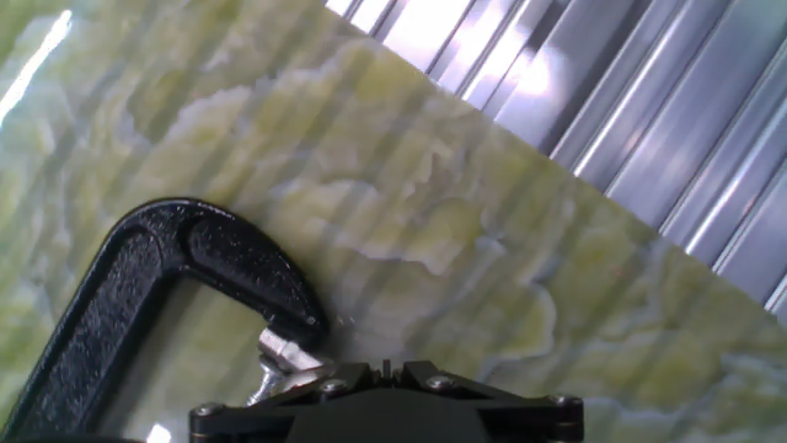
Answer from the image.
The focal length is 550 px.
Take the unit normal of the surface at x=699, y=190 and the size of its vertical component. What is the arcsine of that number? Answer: 90°
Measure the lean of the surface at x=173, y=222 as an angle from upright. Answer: 77°
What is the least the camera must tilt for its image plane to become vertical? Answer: 88°
